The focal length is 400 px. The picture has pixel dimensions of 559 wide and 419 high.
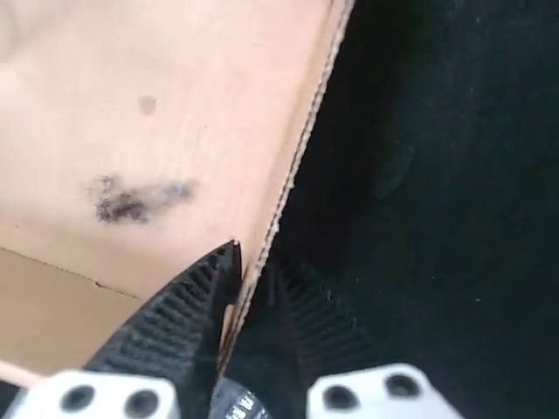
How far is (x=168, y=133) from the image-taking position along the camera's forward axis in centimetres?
14.4

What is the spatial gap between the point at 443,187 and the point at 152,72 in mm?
110

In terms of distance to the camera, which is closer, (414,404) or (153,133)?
(414,404)

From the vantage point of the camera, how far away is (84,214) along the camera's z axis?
152 millimetres

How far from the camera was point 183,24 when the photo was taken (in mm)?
136

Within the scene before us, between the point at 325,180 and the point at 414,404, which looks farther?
the point at 325,180

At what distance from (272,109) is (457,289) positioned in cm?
9.3

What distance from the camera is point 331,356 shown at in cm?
8.9

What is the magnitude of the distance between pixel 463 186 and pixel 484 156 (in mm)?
12

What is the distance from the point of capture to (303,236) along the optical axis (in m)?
0.145

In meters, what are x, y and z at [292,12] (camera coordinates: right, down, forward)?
(0.006, -0.064, 0.132)

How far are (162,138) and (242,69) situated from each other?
0.038 m

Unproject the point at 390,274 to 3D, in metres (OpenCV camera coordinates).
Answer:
(0.043, 0.026, 0.145)

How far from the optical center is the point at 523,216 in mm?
139

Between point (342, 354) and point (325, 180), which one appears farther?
point (325, 180)

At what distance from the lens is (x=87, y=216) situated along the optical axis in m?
0.152

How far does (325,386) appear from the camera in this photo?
77 mm

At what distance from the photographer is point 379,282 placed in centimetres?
14.6

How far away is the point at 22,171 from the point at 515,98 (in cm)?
17.8

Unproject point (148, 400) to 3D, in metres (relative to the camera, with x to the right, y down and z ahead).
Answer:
(-0.024, 0.037, 0.076)
